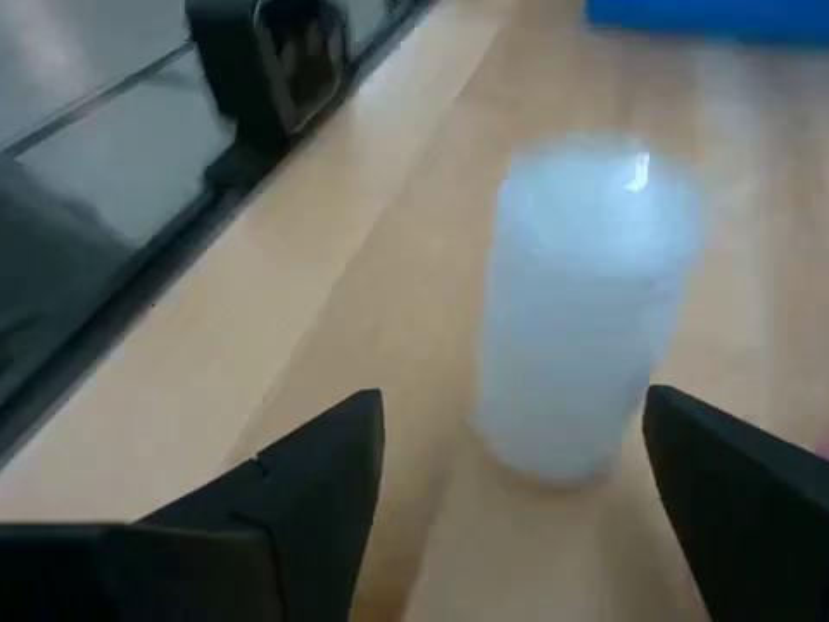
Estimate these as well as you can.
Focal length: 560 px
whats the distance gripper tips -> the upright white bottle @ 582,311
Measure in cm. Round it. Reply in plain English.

The gap between the jaw tips and the upright white bottle @ 582,311 is about 4cm.

